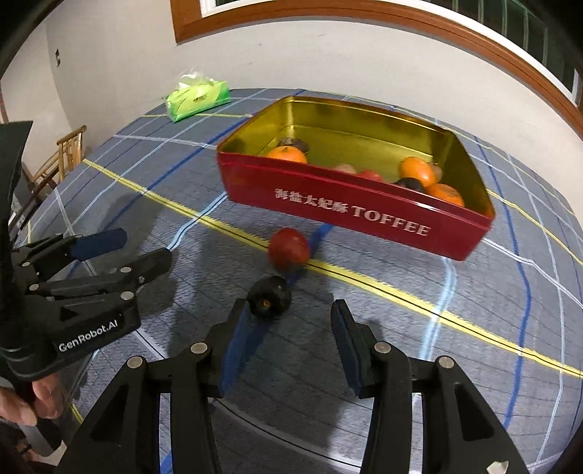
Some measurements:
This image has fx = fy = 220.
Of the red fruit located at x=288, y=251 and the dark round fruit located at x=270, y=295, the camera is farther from the red fruit.
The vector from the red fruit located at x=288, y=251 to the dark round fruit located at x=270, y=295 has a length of 34 mm.
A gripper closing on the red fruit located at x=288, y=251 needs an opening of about 28 mm.
